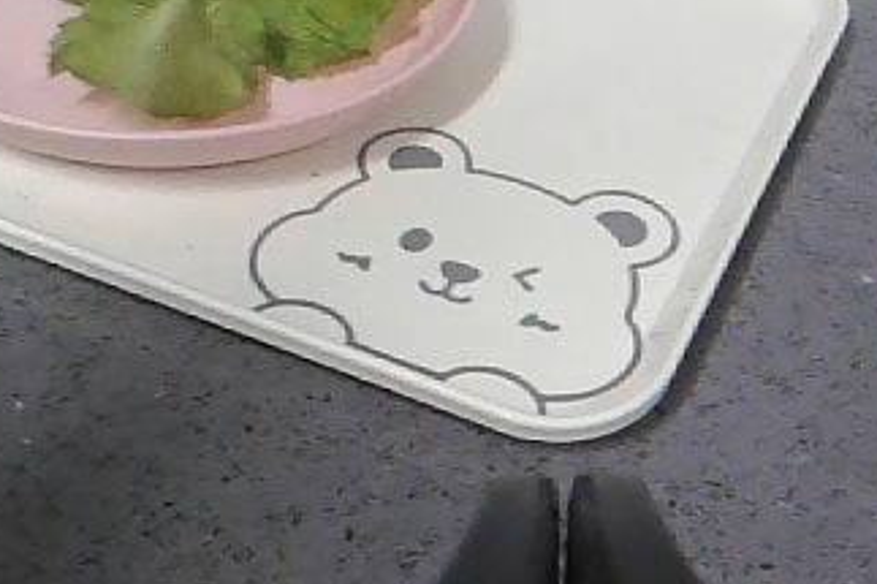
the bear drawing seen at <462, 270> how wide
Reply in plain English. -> In reality, the bear drawing seen at <462, 270> is 0.104 m wide.
